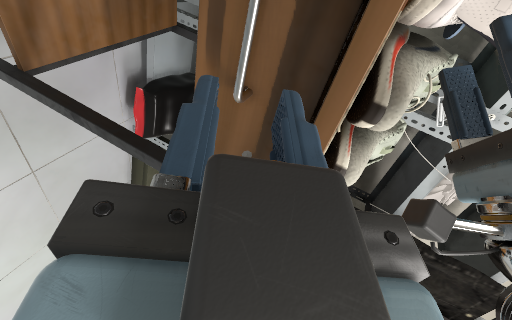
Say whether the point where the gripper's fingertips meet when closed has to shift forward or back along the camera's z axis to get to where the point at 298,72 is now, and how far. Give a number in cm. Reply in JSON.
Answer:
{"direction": "forward", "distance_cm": 7.2}

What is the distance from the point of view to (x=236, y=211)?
0.047 metres

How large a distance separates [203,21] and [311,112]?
5.04 inches

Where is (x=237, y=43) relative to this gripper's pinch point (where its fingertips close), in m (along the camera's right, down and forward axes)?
(-0.011, -0.071, 0.082)

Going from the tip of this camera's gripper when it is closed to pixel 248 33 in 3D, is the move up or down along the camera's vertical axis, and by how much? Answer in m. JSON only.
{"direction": "up", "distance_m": 0.061}

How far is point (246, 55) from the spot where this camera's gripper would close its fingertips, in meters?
0.072

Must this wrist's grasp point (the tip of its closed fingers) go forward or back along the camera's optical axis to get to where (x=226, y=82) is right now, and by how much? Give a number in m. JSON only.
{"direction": "forward", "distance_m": 0.112}

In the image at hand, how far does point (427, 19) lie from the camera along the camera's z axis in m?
0.301

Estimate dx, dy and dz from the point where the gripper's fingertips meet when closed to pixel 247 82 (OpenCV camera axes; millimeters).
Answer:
(-3, -42, 100)

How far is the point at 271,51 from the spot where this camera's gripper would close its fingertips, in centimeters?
9.6

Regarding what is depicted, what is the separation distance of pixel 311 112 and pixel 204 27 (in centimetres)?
12.5

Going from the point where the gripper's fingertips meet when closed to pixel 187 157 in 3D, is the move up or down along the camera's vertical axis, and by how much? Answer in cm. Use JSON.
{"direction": "down", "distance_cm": 3.2}

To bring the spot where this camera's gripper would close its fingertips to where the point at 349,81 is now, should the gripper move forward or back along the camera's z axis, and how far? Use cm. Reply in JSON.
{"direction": "forward", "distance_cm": 2.7}

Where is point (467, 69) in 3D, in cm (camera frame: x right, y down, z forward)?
(21.2, -9.1, 26.5)

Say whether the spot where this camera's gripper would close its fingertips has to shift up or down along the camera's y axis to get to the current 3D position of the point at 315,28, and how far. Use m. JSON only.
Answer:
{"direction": "up", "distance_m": 0.067}

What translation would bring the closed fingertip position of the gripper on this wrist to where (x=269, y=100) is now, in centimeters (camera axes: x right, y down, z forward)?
(1.8, -2.5, 10.1)

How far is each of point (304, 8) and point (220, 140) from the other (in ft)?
0.558

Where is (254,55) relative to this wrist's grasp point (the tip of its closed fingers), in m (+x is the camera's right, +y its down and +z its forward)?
(0.004, -0.060, 0.081)

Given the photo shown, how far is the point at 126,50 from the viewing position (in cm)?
104.7

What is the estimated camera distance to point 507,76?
0.196 meters
